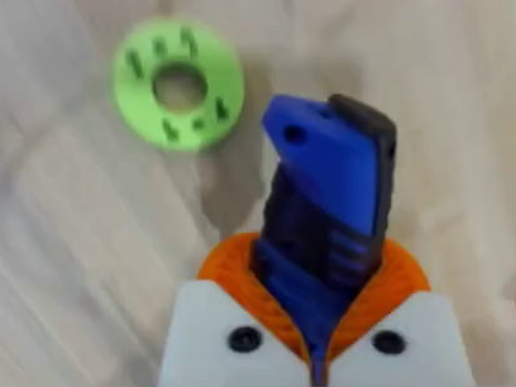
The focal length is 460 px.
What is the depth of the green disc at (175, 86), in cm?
30.8
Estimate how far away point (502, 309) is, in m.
0.489
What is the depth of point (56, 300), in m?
0.369
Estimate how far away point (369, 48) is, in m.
0.365
